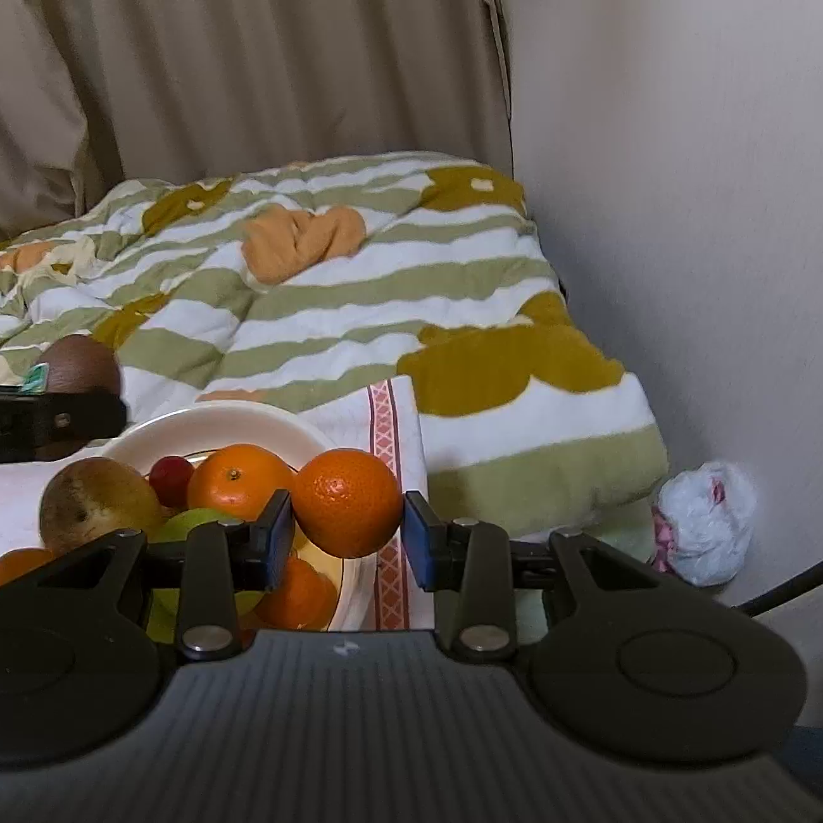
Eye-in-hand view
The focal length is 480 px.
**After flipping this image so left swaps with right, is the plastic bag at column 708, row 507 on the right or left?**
left

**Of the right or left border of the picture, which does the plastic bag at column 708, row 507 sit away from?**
left

